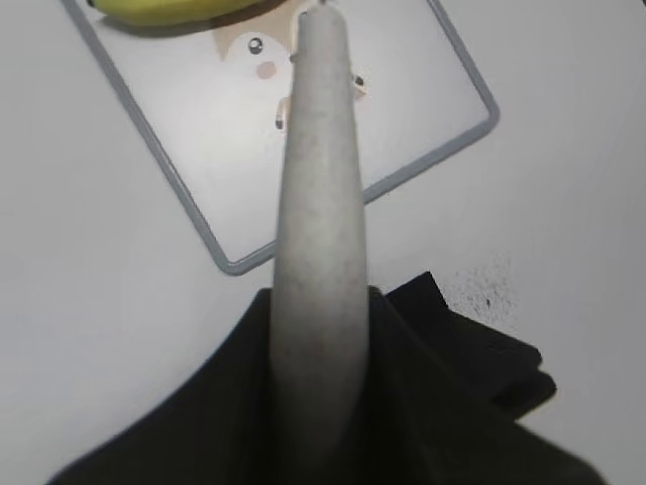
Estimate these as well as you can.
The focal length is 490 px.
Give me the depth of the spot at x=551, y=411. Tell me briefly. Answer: From where the picture was taken, the spot at x=551, y=411 is about 35.3 cm away.
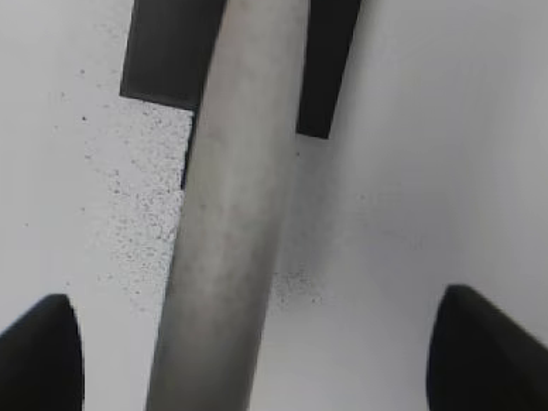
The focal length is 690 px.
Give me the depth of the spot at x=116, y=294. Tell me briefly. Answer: From where the picture was taken, the spot at x=116, y=294 is about 27.5 cm away.
